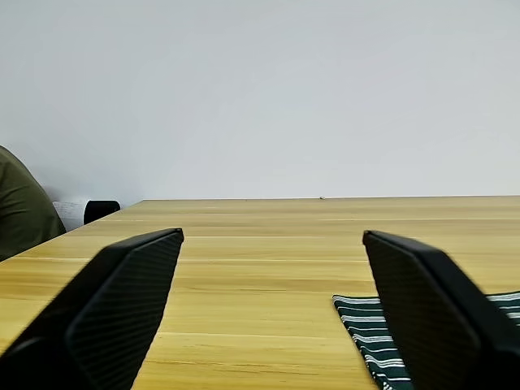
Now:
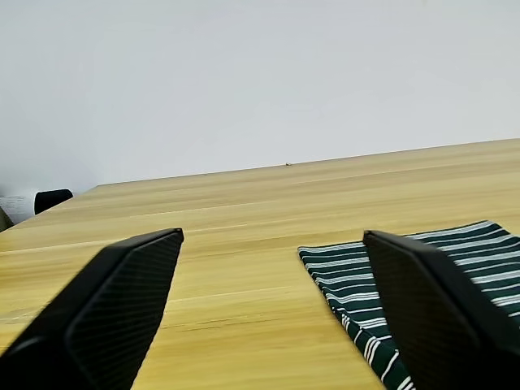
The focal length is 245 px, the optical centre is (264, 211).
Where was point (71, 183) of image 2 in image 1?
[119, 195]
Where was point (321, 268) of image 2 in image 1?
[358, 323]
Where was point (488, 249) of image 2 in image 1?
out of view
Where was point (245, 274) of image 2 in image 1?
[279, 316]
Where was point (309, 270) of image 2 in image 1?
[346, 323]
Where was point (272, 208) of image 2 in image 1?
[306, 245]
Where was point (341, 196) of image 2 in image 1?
hidden
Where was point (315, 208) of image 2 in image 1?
[351, 251]
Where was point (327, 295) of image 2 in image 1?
[366, 357]
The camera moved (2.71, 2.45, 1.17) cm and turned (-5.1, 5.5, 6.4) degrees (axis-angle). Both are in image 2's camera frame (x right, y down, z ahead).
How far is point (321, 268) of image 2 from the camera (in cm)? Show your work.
Same point in image 1: (358, 323)
Lens distortion: small
Corrected for the turn = (358, 323) rotated by (5.1, -5.5, -6.4) degrees = (339, 285)
Disparity in x = 339 - 321 = 18 px
Pixels from centre = 339 - 264 = 75 px
Depth = (focal length × move right - pixels from centre × move ahead) / disparity = (245 × 2.71 - 75 × 1.17) / 18 = (663.95 - 87.75) / 18 = 576.2 / 18 = 32.0 cm
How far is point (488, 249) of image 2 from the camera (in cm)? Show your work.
Same point in image 1: out of view, so can't triangulate
Depth by eye ≈ 31.2 cm
